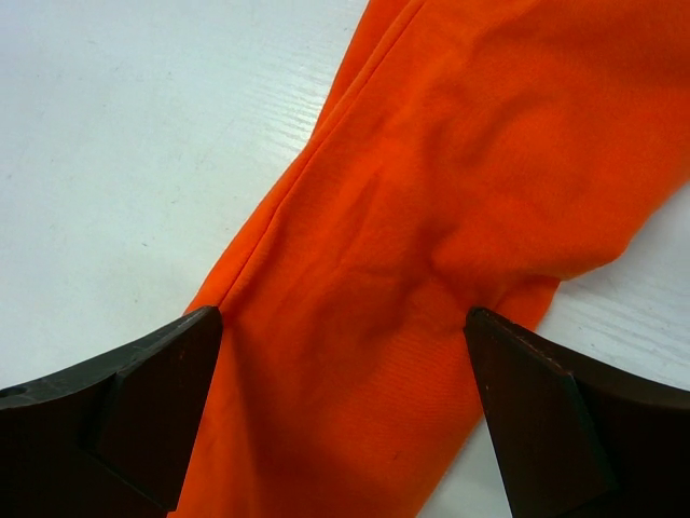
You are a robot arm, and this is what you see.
Along the camera's viewing axis, the spot at column 61, row 44 is 23cm out.
As the crow flies, the orange cloth @ column 431, row 216 to the spot at column 563, row 484 is 9cm.
The camera is separated from the orange cloth @ column 431, row 216 by 14cm.
Looking through the camera, the spot at column 383, row 345 is about 15cm away.
The depth of the spot at column 187, row 214 is 20cm.
The distance from the camera to the spot at column 183, row 274 comes out to 20cm.
As far as I can tell, the spot at column 563, row 484 is 8cm from the camera.
